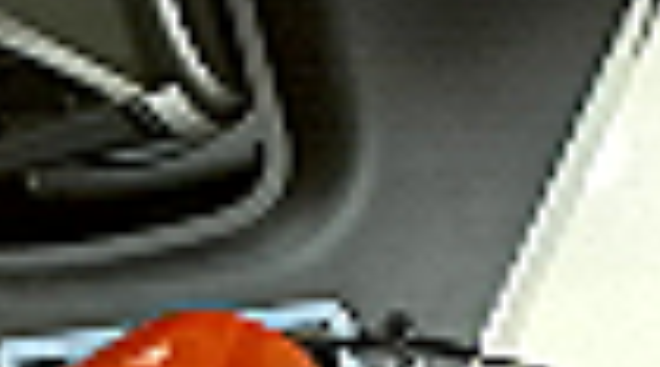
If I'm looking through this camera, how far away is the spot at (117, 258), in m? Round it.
0.44
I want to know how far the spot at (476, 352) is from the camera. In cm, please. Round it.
40
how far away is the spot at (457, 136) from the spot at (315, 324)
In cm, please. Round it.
11
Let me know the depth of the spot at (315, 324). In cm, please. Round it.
42
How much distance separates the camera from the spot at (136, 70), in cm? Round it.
33
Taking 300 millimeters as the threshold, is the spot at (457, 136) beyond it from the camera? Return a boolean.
True
